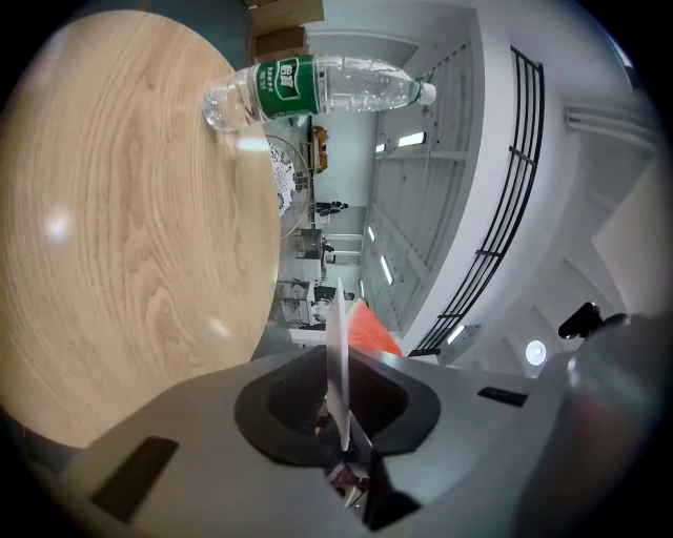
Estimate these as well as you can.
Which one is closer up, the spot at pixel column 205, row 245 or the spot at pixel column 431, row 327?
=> spot at pixel column 205, row 245
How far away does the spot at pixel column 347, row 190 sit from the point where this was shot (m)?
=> 5.90
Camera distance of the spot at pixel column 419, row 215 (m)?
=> 2.78
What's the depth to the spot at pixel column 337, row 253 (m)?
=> 6.02
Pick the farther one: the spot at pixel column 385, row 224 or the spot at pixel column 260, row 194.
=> spot at pixel column 385, row 224
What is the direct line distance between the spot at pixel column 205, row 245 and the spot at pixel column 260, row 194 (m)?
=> 0.19
